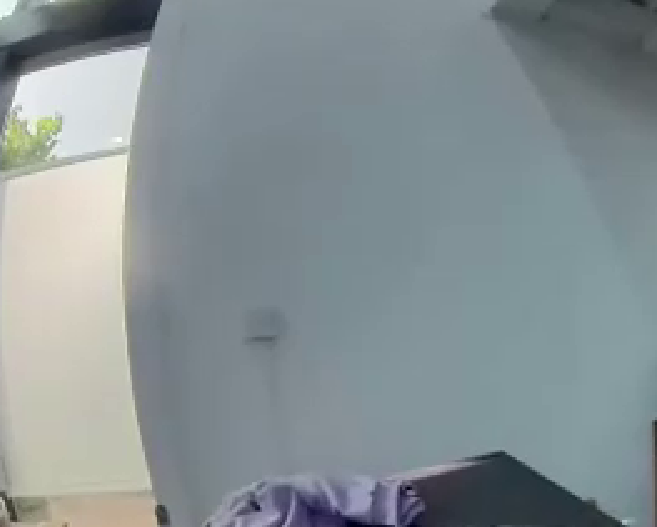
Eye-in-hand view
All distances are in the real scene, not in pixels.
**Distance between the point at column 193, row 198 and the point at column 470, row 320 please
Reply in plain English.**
Roughly 87.5 cm.

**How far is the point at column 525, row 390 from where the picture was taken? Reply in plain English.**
Looks like 101.7 cm.

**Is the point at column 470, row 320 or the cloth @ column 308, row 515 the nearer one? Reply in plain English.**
The cloth @ column 308, row 515 is nearer.

